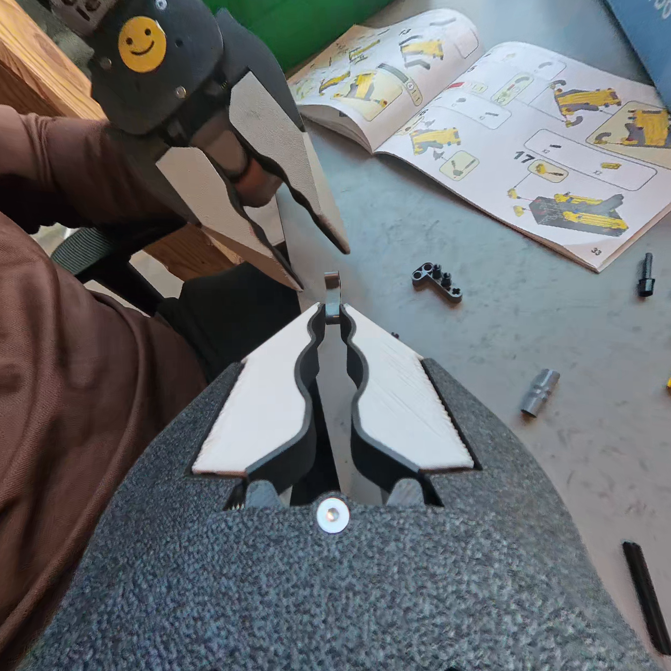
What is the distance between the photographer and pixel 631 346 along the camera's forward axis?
13.3 centimetres

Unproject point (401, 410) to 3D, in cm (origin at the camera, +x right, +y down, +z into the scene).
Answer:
(1.8, 2.1, 7.8)

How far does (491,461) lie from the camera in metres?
0.065

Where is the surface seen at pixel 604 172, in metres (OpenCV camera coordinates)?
(0.159, -0.096, 0.167)

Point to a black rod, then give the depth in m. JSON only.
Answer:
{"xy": [646, 584], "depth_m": 0.102}

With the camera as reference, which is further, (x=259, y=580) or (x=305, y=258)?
(x=305, y=258)

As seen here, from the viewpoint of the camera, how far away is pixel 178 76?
14.3 cm

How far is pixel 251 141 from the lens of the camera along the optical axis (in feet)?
0.486

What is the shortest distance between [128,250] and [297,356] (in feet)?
1.263

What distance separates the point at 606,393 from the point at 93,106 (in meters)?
0.934

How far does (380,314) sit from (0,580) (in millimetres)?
284

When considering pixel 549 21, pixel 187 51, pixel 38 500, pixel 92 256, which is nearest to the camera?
pixel 187 51

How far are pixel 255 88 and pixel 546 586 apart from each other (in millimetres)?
208

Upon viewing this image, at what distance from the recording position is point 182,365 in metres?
0.303

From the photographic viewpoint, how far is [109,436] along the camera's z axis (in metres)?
0.219

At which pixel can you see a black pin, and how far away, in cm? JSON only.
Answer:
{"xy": [645, 276], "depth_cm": 13.8}

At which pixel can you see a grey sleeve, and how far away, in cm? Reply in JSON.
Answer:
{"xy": [539, 392], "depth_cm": 13.2}

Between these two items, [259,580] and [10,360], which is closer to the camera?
[259,580]

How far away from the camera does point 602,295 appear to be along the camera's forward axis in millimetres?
145

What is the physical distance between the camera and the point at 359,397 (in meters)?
0.083
